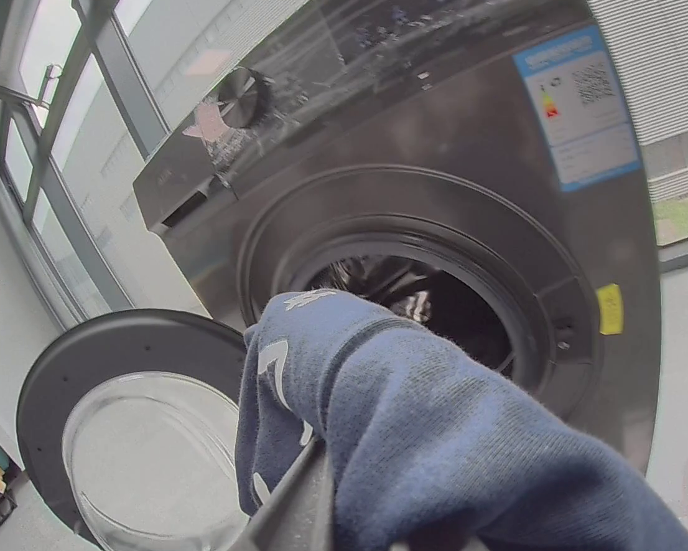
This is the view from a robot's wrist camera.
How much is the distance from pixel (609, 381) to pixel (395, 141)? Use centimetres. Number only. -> 32.9
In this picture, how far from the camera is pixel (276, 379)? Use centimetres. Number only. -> 9.6
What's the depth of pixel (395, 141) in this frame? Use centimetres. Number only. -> 25.4
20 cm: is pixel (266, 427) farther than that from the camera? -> No.
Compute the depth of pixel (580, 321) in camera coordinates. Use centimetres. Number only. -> 26.4
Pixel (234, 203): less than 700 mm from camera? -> Yes.
